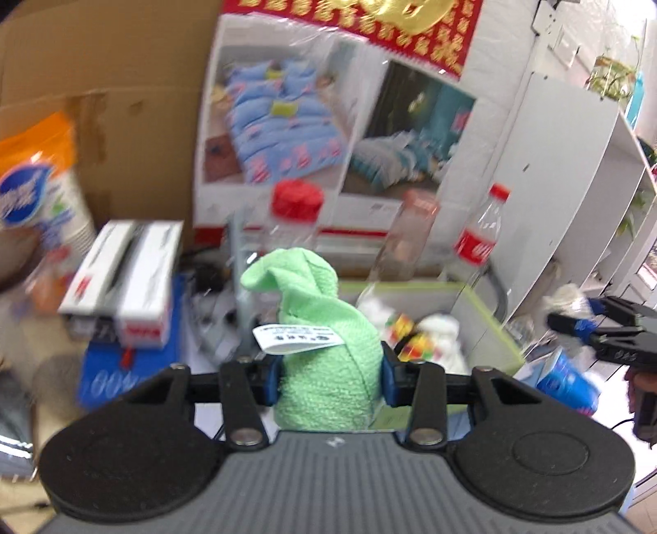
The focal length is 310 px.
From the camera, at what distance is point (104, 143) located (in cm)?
26.4

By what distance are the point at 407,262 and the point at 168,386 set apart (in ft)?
1.180

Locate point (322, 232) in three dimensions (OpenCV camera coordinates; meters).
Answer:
(-0.023, -0.063, 0.464)

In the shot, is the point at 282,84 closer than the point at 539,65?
Yes

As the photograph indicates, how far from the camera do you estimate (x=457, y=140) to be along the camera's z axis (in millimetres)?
445

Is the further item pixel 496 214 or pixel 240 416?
pixel 496 214

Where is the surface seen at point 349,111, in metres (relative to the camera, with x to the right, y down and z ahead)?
(0.015, -0.209, 0.356)

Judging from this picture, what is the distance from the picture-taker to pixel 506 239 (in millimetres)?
502

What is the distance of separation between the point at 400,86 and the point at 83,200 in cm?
44.1

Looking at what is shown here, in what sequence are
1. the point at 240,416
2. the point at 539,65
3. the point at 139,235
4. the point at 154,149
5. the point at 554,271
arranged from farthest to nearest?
the point at 554,271, the point at 539,65, the point at 154,149, the point at 139,235, the point at 240,416

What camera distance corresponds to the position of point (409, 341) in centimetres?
32.0

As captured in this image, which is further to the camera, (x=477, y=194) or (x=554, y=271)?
(x=554, y=271)

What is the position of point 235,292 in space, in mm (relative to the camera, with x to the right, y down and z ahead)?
(-96, 18, 277)

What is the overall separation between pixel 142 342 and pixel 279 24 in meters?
0.352

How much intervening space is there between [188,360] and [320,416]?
0.252m

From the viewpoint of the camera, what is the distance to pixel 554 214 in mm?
404

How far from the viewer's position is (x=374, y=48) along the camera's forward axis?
12.10 inches

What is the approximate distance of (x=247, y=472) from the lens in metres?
0.048

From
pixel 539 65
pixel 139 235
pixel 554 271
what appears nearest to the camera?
pixel 139 235

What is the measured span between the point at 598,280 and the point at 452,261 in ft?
2.352

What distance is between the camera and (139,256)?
0.811 feet

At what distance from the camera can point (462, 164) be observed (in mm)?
495

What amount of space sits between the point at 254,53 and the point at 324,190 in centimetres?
21.3
